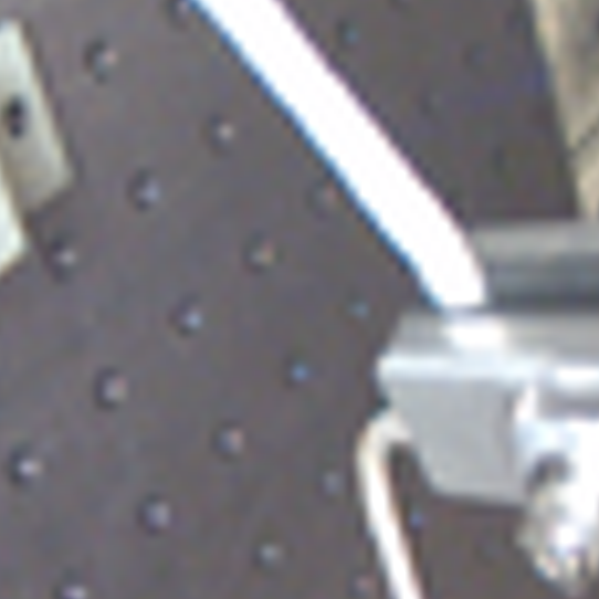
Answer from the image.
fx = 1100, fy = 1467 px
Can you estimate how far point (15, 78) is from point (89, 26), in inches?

0.9 in

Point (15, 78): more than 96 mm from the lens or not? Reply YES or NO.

YES

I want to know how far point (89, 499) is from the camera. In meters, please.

0.237 m

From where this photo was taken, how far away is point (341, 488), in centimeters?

28.9 cm

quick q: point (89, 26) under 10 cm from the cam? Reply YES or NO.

NO

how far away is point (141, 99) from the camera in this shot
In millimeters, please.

248 mm

